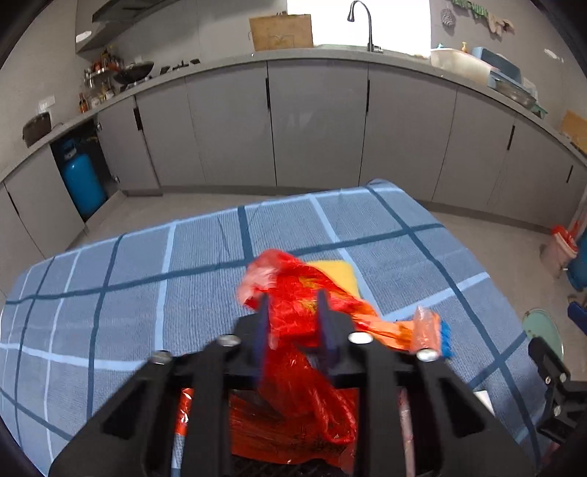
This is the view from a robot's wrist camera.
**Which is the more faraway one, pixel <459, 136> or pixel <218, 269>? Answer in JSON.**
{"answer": "pixel <459, 136>"}

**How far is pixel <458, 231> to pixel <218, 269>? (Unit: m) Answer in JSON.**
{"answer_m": 1.233}

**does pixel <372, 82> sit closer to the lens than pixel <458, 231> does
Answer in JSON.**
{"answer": true}

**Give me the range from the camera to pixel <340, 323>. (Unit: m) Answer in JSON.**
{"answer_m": 0.088}

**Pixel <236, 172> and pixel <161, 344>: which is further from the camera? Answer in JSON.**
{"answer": "pixel <236, 172>"}

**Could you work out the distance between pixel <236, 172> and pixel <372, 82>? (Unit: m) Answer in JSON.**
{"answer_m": 0.816}

